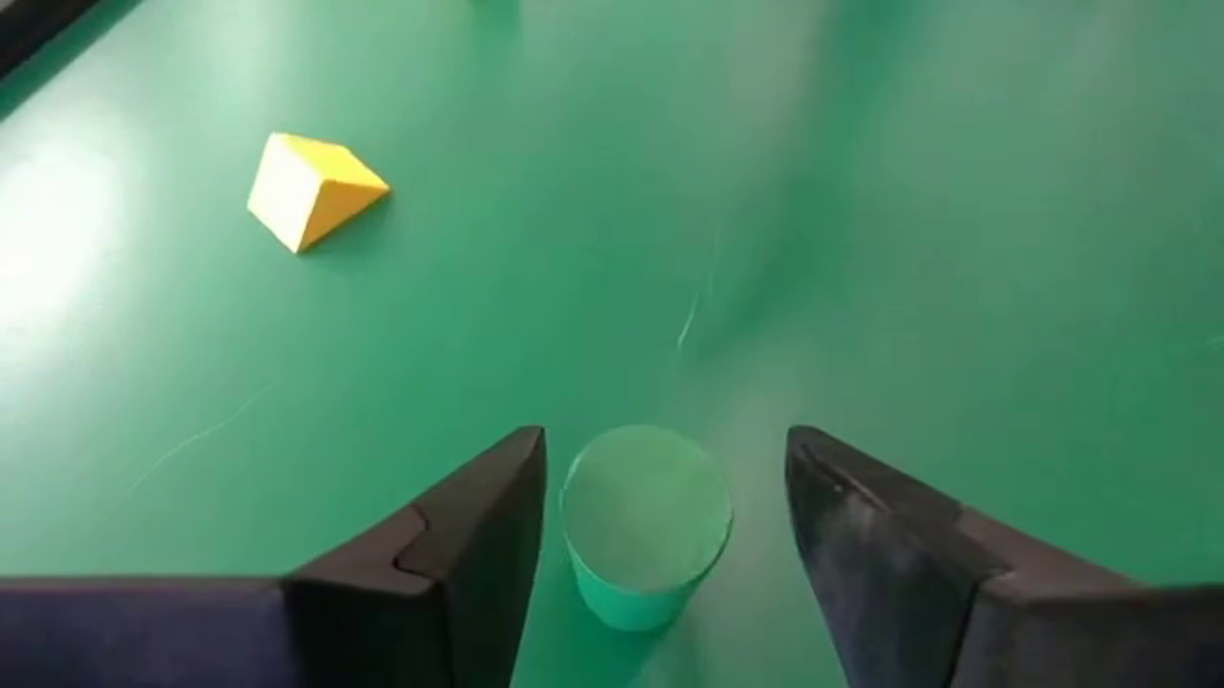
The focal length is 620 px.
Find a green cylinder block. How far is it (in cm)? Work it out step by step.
Position in the image: (647, 526)
Edges: (569, 471), (704, 574)
Size in pixels = √((704 − 569)² + (574 − 471)²) = 170 px
Physical size ≈ 2.9 cm
Distance from the camera = focal length × physical size / size in pixels = 620 × 2.9 / 170 = 10.6 cm
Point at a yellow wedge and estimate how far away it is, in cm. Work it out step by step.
Position in the image: (312, 188)
Edges: (265, 144), (343, 223)
Size in pixels = √((343 − 265)² + (223 − 144)²) = 111 px
Physical size ≈ 3.5 cm
Distance from the camera = focal length × physical size / size in pixels = 620 × 3.5 / 111 = 19.5 cm
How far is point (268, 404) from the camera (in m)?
0.183
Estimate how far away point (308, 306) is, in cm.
19.9
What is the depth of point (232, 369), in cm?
18.8
